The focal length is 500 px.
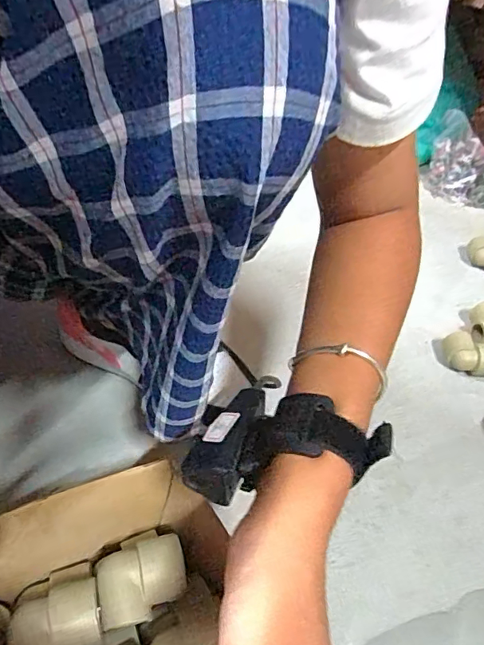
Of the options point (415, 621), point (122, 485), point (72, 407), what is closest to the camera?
point (122, 485)

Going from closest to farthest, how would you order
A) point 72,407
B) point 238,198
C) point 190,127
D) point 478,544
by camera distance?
1. point 190,127
2. point 238,198
3. point 478,544
4. point 72,407

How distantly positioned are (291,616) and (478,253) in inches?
27.55

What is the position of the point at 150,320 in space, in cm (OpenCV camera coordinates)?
(-6.8, 0.4, 36.7)

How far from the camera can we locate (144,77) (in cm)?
17.1

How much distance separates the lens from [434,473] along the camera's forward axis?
484 millimetres

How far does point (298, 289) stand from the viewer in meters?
0.624

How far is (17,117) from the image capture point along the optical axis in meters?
0.183

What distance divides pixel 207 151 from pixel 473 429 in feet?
1.564

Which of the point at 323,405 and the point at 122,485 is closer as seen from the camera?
the point at 323,405

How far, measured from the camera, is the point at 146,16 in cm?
16.0

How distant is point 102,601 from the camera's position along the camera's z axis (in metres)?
0.292

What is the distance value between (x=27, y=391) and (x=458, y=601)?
46.3 cm

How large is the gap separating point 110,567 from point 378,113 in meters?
0.300

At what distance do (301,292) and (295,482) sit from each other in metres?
0.415

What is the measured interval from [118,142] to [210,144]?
3.6 cm

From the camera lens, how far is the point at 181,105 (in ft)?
0.565

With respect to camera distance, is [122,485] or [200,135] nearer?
[200,135]

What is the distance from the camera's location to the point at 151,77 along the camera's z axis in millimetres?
170

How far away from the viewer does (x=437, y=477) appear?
1.580ft

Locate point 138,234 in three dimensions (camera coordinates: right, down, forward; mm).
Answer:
(-45, -34, 217)

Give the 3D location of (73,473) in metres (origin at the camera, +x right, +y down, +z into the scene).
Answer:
(-0.162, 0.148, 0.450)
